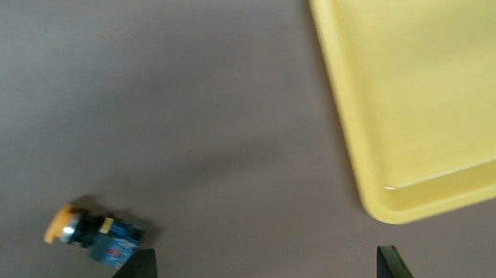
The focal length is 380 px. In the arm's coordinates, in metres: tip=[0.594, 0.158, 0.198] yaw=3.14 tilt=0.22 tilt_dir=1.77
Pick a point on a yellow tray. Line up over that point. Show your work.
Yellow tray: at (458, 19)
Spot straight below the gripper: (268, 113)
Gap right in the image ≈ 0.174 m
Gap up in the image ≈ 0.083 m
Image right, in the arm's axes = (cos(yaw), sin(yaw)) = (cos(3.14), sin(3.14)) = (-1.000, 0.002)
Image up, in the arm's axes = (-sin(yaw), cos(yaw)) = (-0.002, -1.000)
Move = gap right × image right + gap up × image up = 0.174 × (-1.000, 0.002) + 0.083 × (-0.002, -1.000) = (-0.174, -0.083) m
Target = tip + move = (0.594, 0.158) + (-0.174, -0.083) = (0.420, 0.075) m
Length of the move = √((-0.174)² + (-0.083)²) = 0.193 m
Lined up before moving (within 0.02 m)? 0.193 ≥ 0.02, so no
